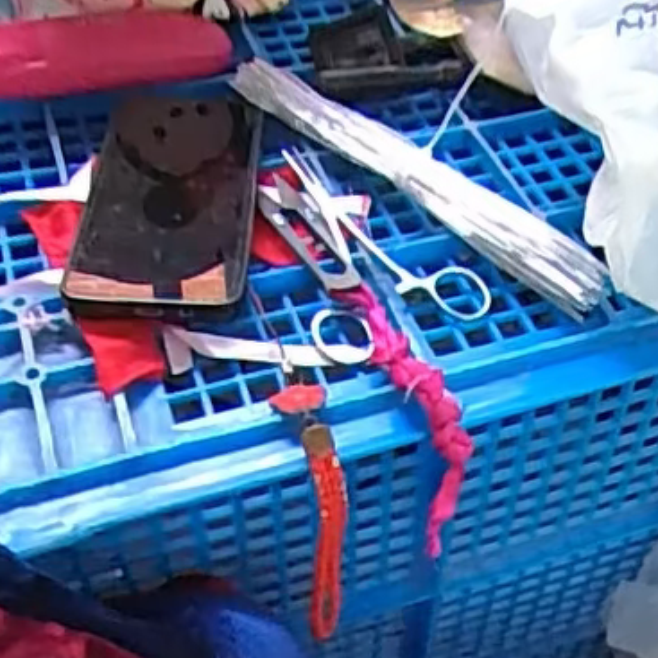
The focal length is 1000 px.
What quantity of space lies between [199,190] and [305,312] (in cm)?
25.1

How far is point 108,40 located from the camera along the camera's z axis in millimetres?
562

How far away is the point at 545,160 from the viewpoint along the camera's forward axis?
0.561m

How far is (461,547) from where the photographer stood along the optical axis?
52.0 cm

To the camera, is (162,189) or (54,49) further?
(162,189)

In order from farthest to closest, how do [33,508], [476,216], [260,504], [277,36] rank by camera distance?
[277,36], [476,216], [260,504], [33,508]

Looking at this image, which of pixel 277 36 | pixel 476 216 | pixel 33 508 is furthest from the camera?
pixel 277 36

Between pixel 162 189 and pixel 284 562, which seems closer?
pixel 284 562

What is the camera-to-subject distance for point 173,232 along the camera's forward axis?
27.41 inches

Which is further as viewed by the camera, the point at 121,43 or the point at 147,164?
the point at 147,164

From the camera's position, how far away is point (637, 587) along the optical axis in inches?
20.94

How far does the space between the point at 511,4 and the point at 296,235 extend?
0.504 feet

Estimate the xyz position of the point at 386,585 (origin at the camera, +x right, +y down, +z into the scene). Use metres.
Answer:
(0.030, 0.134, 0.515)

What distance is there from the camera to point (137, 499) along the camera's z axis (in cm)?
39.1

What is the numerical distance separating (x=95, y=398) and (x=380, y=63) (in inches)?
10.90

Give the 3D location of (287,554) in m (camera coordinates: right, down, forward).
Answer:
(-0.020, 0.108, 0.472)

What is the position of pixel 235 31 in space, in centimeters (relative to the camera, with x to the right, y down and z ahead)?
(-5.4, -17.5, 60.6)

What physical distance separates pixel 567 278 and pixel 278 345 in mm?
132

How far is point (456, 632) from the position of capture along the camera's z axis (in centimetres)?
59.1

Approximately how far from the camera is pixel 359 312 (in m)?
0.452

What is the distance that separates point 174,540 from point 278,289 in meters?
0.126

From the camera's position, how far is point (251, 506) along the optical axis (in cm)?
43.6

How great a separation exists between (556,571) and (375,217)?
0.776 feet
